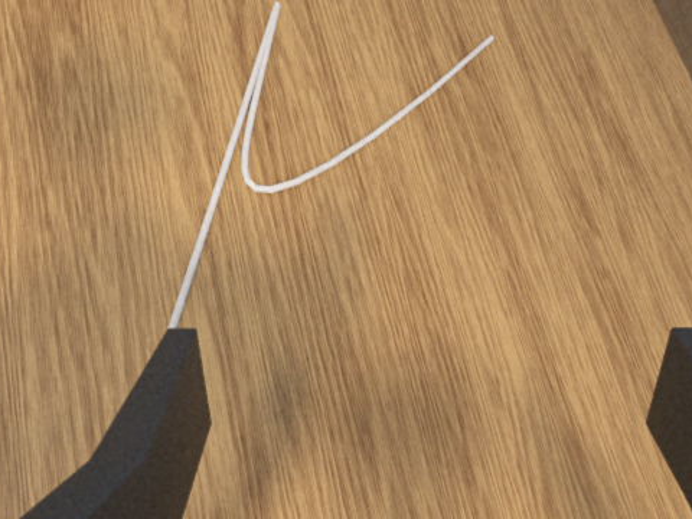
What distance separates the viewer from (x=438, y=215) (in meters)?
0.302

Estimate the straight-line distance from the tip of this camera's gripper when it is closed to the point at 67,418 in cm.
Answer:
15.3

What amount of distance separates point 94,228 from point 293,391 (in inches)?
3.73

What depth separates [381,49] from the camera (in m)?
0.331

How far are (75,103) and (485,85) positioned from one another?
206mm

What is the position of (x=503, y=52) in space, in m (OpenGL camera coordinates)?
(0.090, 0.118, -0.366)

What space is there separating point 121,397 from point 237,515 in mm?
56

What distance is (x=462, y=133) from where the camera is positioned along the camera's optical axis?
0.329 meters

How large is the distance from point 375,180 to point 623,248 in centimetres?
14.3

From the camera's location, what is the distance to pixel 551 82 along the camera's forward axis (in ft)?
1.216

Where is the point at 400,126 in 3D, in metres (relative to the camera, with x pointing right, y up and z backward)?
(0.027, 0.065, -0.315)

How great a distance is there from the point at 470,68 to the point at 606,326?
0.154 meters

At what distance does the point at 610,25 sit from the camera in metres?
0.416

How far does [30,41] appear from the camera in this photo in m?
0.263

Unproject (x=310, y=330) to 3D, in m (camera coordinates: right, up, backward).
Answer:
(-0.014, -0.028, -0.256)

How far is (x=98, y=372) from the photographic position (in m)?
0.222

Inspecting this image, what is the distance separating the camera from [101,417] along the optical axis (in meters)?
0.217

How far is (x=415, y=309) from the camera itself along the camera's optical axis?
27.7 cm

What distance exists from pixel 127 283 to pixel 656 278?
26.4 cm
